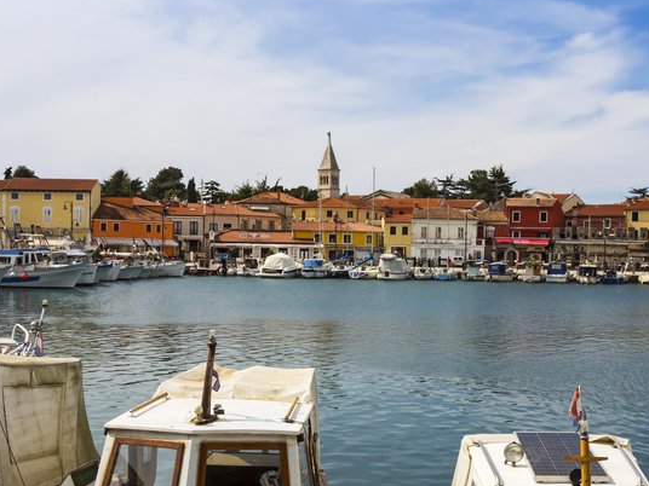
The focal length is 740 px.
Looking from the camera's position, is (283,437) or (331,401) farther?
(331,401)

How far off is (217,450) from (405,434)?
12.2 m

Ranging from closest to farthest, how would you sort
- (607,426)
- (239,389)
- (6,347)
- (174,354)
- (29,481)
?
(29,481) < (239,389) < (6,347) < (607,426) < (174,354)

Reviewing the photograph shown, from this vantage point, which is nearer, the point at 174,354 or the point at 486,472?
the point at 486,472

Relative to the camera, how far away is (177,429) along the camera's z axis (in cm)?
868

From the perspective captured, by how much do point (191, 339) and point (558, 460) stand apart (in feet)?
109

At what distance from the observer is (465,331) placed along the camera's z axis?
146ft

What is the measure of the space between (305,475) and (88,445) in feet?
16.0

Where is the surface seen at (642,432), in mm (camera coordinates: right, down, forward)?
(8991, 5365, 20360)

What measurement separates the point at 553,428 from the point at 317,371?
11.4m

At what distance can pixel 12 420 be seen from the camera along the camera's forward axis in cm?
1083

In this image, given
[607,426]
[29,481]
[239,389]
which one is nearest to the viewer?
[29,481]

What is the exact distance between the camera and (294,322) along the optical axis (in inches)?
1911

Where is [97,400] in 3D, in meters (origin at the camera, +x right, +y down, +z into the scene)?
(-7.17, 5.03, 23.79)

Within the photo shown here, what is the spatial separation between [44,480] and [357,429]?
35.5 feet

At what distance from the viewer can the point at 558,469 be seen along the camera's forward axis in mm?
7538

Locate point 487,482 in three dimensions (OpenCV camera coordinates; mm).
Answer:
(1701, 2510, 7583)

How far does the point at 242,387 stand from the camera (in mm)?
13169

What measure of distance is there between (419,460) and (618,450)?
999 cm

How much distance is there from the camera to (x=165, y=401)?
10113mm

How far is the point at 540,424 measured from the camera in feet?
70.2

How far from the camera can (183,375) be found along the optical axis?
45.2 ft
